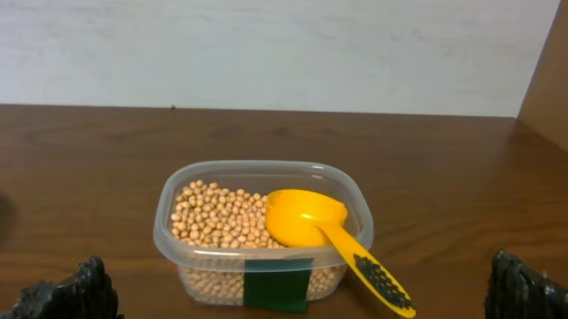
Query: For the log: distance between pixel (510,9) and pixel (513,286)?
1) 0.658 metres 2) 0.356 metres
Result: 1
Query: How far from the camera would you say pixel (513,286) is?
1) 0.079 metres 2) 0.041 metres 3) 0.150 metres
Result: 1
Query: Measure how far pixel (114,230) and pixel (256,282) are from each other.
1) 0.081 metres 2) 0.164 metres 3) 0.040 metres
Result: 2
